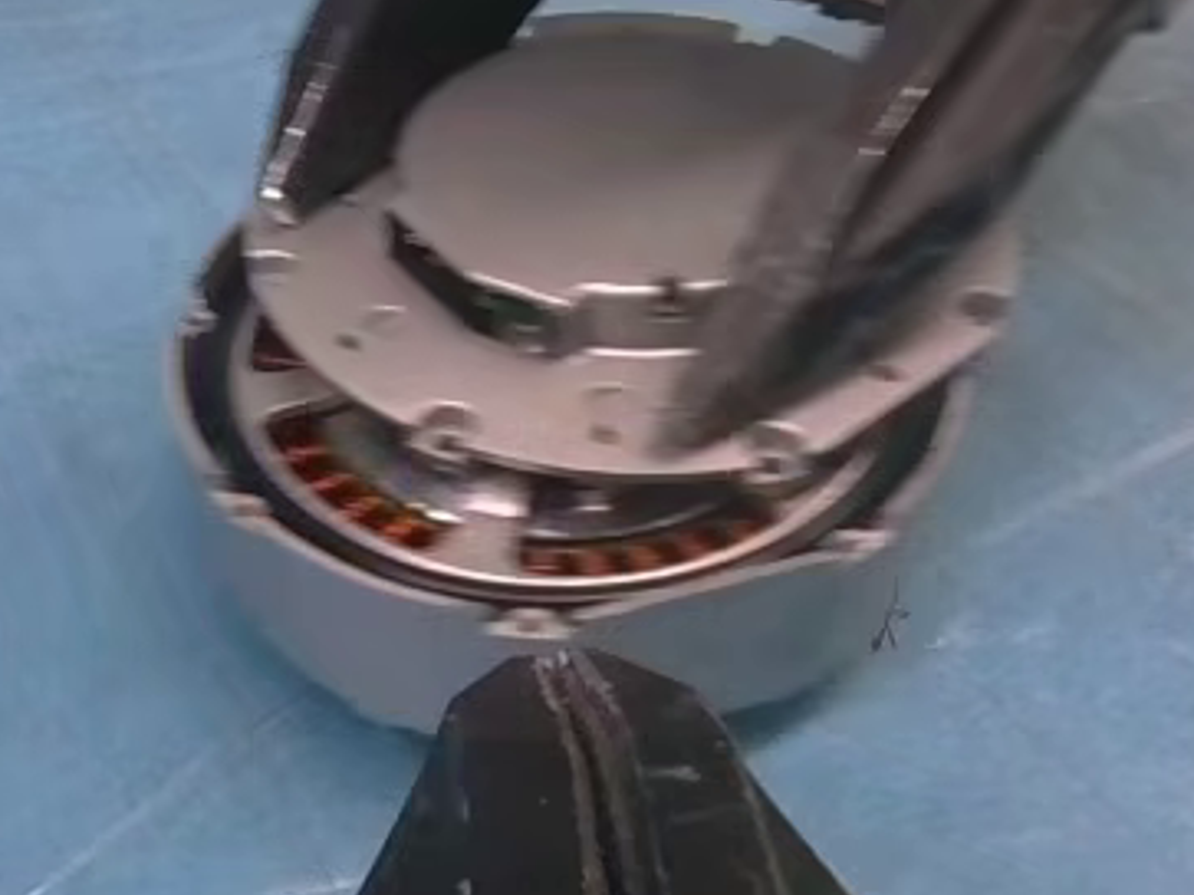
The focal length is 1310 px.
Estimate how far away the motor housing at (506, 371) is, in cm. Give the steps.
True span ≈ 9.1 cm
Edge pixels: (174, 393), (995, 341)
Span in the image = sqrt((995 - 174)^2 + (393 - 341)^2) = 823 px
Depth = focal length * true span / span in the image = 1310 * 9.1 / 823 = 14.5 cm
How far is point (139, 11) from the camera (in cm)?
28.7
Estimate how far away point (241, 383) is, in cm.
15.3
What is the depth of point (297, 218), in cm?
15.6
